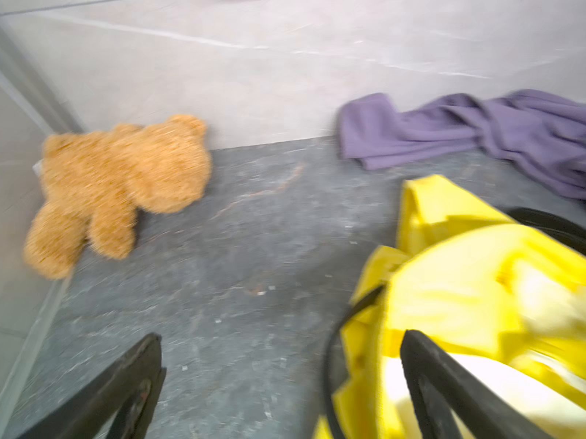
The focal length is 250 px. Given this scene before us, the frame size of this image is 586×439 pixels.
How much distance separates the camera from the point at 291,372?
0.262m

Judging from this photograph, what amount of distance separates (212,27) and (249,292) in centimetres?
34.3

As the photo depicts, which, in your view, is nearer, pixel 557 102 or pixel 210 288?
pixel 210 288

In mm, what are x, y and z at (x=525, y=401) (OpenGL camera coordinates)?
(174, -129, -198)

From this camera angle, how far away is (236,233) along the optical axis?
1.171 feet

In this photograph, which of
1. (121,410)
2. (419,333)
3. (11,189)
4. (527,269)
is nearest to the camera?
(121,410)

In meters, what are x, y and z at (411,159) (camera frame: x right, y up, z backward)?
(0.192, 0.092, -0.406)

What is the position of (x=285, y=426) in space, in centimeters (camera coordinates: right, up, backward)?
(-0.7, -18.2, -23.9)

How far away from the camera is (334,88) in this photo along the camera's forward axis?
1.360 feet

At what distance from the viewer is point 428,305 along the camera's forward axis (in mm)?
229

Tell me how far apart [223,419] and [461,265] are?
26.9cm

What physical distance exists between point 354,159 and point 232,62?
0.244 meters

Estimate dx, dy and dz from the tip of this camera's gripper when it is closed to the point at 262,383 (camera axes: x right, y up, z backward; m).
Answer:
(-0.028, -0.111, -0.161)

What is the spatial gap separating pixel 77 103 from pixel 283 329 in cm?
47.1

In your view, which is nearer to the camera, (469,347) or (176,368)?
(469,347)

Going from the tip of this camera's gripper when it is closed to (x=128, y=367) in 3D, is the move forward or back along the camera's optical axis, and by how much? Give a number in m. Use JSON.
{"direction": "back", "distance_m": 0.021}

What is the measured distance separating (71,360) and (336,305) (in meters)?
0.310

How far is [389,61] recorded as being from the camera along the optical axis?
1.288 ft

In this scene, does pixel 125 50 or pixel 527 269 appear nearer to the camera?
pixel 527 269

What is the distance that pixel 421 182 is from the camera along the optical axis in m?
0.333

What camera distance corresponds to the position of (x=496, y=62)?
0.414 meters

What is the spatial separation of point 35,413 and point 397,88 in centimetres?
62.9

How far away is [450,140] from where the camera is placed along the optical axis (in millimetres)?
409

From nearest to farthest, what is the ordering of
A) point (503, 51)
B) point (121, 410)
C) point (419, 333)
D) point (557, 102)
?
point (121, 410) → point (419, 333) → point (503, 51) → point (557, 102)

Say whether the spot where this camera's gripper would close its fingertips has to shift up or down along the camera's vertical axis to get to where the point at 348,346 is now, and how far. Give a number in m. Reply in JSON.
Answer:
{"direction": "down", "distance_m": 0.077}

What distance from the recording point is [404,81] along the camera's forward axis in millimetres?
420

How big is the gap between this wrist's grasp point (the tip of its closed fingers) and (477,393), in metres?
0.059
